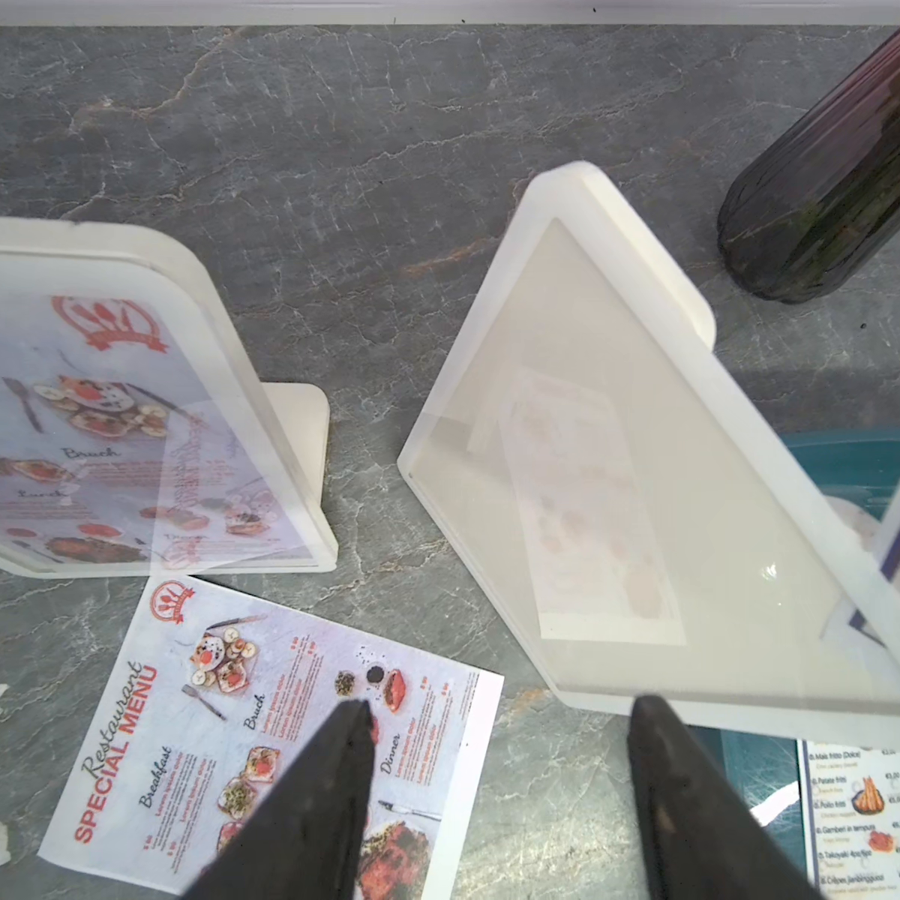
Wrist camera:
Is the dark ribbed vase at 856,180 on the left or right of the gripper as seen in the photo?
right
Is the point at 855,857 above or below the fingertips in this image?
below
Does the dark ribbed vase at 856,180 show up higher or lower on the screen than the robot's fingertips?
higher
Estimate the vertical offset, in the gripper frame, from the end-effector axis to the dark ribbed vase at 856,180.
8.3 centimeters up
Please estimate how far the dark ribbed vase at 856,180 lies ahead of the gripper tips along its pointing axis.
26.2 centimeters
